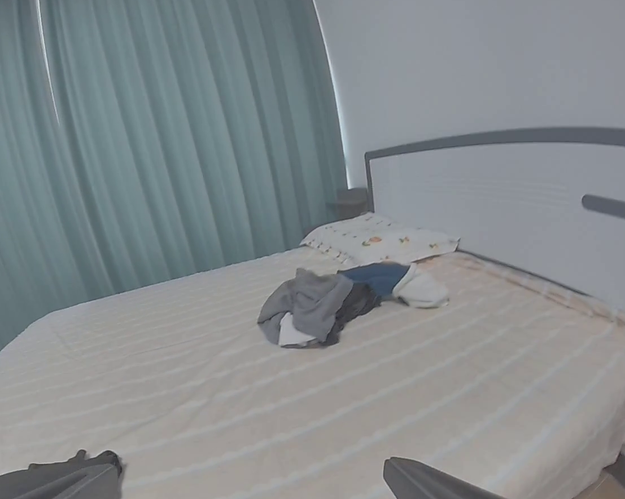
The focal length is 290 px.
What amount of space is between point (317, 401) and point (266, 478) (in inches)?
6.97

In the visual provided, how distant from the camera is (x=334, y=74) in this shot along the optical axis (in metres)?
1.839

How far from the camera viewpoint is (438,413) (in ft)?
1.376

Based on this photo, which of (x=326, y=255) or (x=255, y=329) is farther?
(x=326, y=255)

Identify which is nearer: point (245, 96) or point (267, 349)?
point (267, 349)

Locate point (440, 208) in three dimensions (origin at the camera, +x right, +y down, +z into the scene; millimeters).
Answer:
(530, -180, 1236)

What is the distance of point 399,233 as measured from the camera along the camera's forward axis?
3.978ft

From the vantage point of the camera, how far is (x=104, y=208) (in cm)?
152.8

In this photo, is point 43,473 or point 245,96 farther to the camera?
point 245,96

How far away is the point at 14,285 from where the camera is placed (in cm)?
133.4

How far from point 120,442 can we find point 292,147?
1833mm

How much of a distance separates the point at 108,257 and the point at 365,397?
5.797 feet

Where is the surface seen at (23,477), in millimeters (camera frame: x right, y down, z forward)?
(-478, 365, 233)

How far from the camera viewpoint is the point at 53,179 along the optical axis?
1.382m

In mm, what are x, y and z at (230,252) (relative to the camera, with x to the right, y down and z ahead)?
(-519, 12, 1850)

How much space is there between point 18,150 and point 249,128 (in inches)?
58.17

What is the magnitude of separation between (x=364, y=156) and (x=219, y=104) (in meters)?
0.892

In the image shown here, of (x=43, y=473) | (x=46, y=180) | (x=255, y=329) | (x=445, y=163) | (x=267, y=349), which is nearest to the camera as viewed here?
(x=43, y=473)

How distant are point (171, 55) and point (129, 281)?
1.434 metres

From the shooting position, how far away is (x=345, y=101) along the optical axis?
5.962ft

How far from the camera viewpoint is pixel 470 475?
30.0 cm

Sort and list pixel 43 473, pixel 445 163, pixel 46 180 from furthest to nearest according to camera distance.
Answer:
1. pixel 46 180
2. pixel 445 163
3. pixel 43 473

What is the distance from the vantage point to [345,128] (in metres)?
1.897
